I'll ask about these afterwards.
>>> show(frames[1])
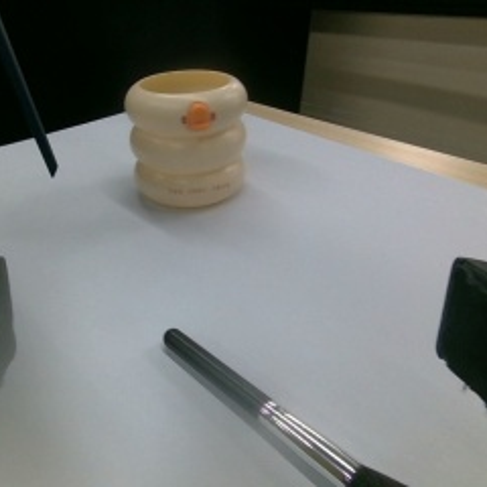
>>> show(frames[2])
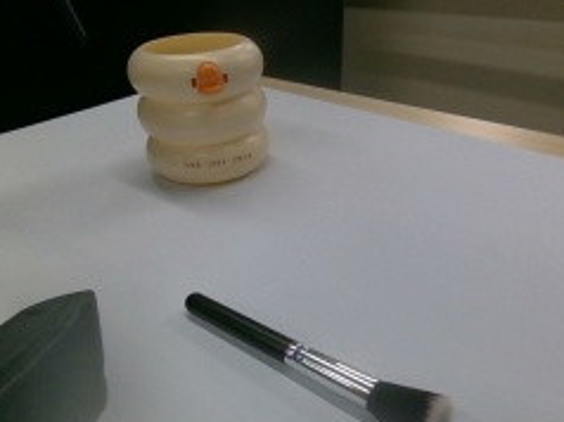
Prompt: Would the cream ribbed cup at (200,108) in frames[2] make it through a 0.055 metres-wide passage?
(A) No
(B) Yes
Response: (A) No

